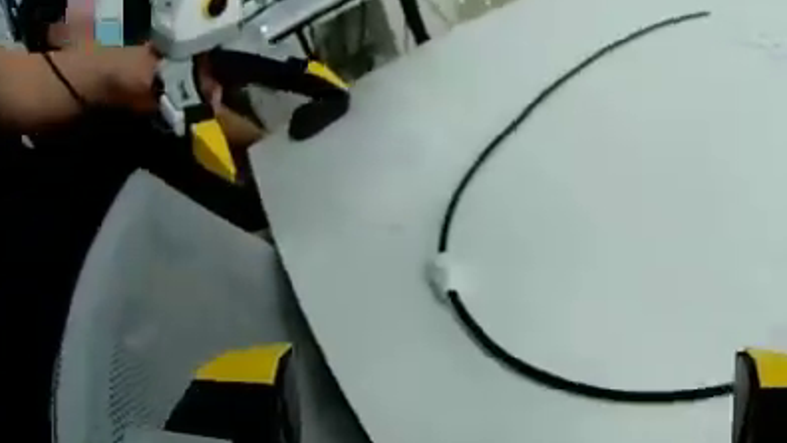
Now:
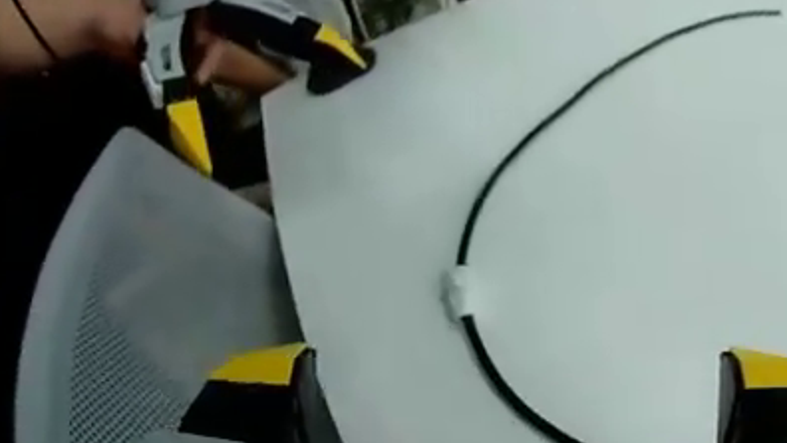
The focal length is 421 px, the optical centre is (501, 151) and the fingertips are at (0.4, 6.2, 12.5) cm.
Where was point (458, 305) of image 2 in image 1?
[443, 283]
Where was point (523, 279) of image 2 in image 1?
[499, 256]
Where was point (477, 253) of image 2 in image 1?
[456, 241]
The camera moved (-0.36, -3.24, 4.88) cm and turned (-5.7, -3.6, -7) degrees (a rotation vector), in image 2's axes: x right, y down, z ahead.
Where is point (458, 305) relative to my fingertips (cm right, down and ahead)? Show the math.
Match in image 1: (443, 283)
Lens distortion: small
Without the rotation = (443, 283) rotated by (5.7, 3.6, 7) degrees = (458, 231)
Disparity in y = 231 − 305 = -74 px
Pixels from centre = 231 − 151 = 80 px
Depth = (focal length × move down − pixels from centre × move ahead) / disparity = (421 × (-3.24) − 80 × 4.88) / (-74) = (-1364.04 − 390.4) / (-74) = -1754.44 / (-74) = 23.7 cm
Right of the camera ≈ -2.5 cm
Down from the camera ≈ 9.1 cm
From the fingertips = (right, down, depth) − fingertips = (-2.5, 9.1, 23.7) − (0.4, 6.2, 12.5) = (-2.9, 2.9, 11.2) cm
Between the fingers? no
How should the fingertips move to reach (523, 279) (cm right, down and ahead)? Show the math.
Match in image 1: (499, 256)
Lens distortion: small
Without the rotation = (499, 256) rotated by (5.7, 3.6, 7) degrees = (515, 213)
Disparity in y = 213 − 279 = -66 px
Pixels from centre = 213 − 151 = 62 px
Depth = (focal length × move down − pixels from centre × move ahead) / disparity = (421 × (-3.24) − 62 × 4.88) / (-66) = (-1364.04 − 302.56) / (-66) = -1666.6 / (-66) = 25.3 cm
Right of the camera ≈ 1.3 cm
Down from the camera ≈ 7.9 cm
From the fingertips = (right, down, depth) − fingertips = (1.3, 7.9, 25.3) − (0.4, 6.2, 12.5) = (0.9, 1.7, 12.8) cm
Between the fingers? no
